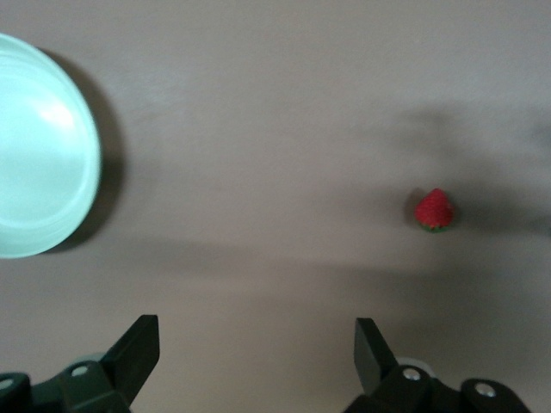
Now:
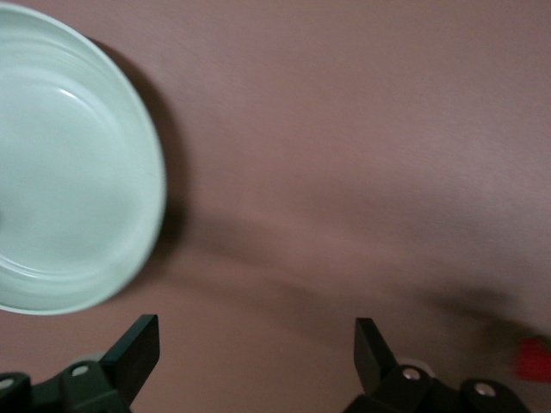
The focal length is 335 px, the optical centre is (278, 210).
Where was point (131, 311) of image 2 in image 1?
[99, 248]
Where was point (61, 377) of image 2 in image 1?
on the gripper
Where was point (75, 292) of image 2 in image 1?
[51, 236]
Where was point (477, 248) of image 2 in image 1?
[342, 134]
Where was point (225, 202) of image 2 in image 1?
[147, 144]
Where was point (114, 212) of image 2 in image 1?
[69, 169]
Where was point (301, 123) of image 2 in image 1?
[186, 71]
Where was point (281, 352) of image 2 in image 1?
[219, 255]
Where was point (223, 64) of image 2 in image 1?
[121, 42]
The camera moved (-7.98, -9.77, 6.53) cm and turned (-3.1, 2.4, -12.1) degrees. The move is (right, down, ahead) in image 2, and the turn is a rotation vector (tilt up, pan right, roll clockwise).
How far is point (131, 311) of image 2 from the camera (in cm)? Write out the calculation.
Match in image 1: (99, 248)
Lens distortion: small
Without the rotation = (99, 248) rotated by (3.1, -2.4, 12.1) degrees = (79, 190)
Shift in y = 190 − 311 = -121 px
Pixels from centre = 190 − 210 = -20 px
Depth = (focal length × move down − pixels from centre × move ahead) / shift = (335 × (-9.77) − (-20) × 6.53) / (-121) = (-3272.95 − (-130.6)) / (-121) = -3142.35 / (-121) = 26.0 cm
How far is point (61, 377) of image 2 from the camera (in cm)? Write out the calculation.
Match in image 1: it moves with the camera, so can't triangulate
Depth by eye ≈ 10.2 cm
